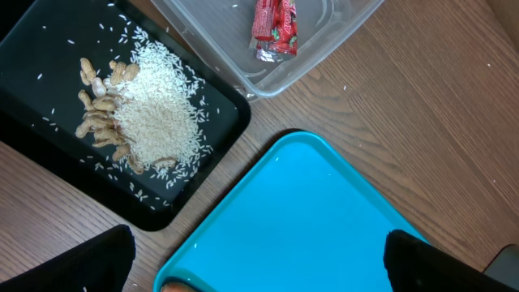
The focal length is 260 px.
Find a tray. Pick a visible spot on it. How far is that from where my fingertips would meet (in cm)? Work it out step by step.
Where the fingertips would meet: pixel (257, 239), depth ≈ 9.5 cm
Tray: pixel (36, 51), depth ≈ 28.5 cm
Forward = object depth - fingertip depth = 28.5 - 9.5 = 19.0 cm
Right of the fingertips ≈ -24.3 cm
Down from the fingertips ≈ -13.8 cm
Straight-line distance = sqrt(forward^2 + right^2 + down^2) = sqrt(19.0^2 + (-24.3)^2 + (-13.8)^2) = 33.8 cm
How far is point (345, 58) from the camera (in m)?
0.349
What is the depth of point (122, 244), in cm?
8.8
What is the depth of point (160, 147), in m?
0.316
